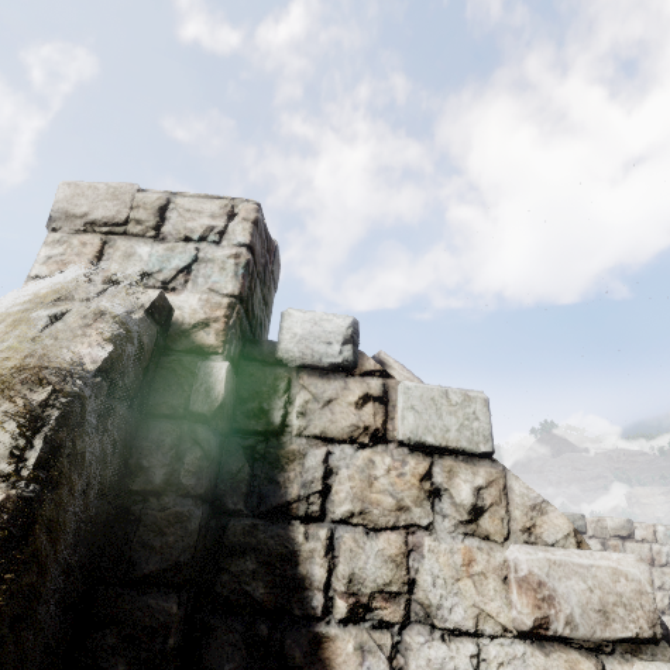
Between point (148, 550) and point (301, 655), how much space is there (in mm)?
850

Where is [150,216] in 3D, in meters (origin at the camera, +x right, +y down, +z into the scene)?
(-1.18, -0.77, 2.91)

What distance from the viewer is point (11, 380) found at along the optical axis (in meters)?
1.56

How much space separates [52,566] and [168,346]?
3.71 ft

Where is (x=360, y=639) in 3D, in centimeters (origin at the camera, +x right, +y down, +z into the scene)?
(13, 142, 224)

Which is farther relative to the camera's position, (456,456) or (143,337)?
(456,456)

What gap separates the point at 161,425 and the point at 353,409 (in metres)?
1.02

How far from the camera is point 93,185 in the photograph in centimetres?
302

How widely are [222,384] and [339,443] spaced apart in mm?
724

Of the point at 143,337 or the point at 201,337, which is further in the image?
the point at 201,337

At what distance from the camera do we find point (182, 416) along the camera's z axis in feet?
7.78

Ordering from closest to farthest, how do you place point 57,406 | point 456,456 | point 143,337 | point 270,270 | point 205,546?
point 57,406
point 143,337
point 205,546
point 456,456
point 270,270

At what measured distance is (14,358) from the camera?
5.40ft

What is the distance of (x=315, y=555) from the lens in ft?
7.77

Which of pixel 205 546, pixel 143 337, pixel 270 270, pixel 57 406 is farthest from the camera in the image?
pixel 270 270

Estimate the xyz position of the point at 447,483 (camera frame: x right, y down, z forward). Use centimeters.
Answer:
(63, 81, 252)

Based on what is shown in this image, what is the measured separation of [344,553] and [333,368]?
38.1 inches

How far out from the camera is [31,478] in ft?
4.87

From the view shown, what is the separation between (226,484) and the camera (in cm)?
252

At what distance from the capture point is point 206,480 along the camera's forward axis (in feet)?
7.59

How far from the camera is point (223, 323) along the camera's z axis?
258cm

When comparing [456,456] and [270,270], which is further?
[270,270]

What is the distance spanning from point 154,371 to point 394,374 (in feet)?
4.57
